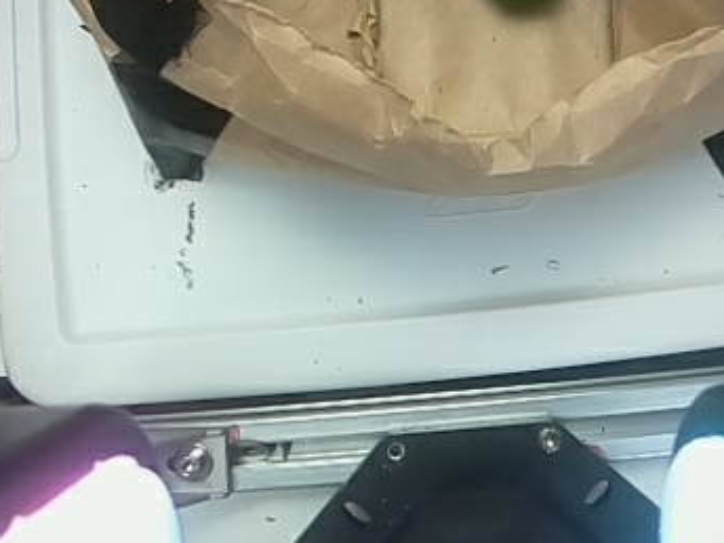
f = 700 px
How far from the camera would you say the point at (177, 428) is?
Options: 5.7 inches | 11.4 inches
11.4 inches
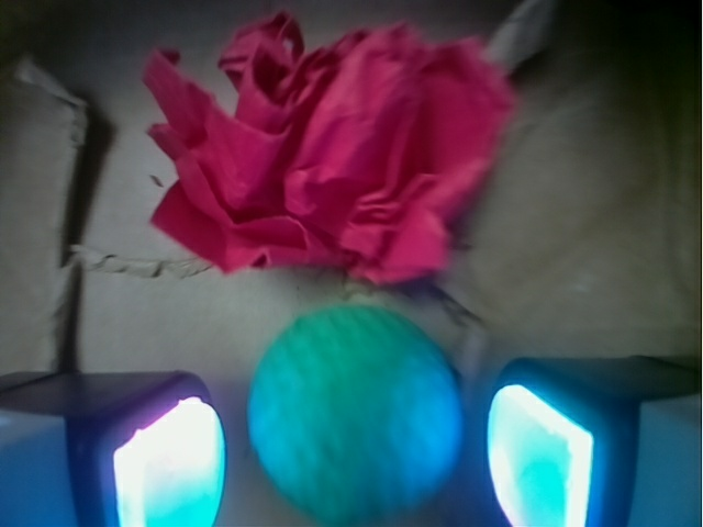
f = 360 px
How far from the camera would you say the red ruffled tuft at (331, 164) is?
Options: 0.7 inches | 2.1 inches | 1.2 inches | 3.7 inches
2.1 inches
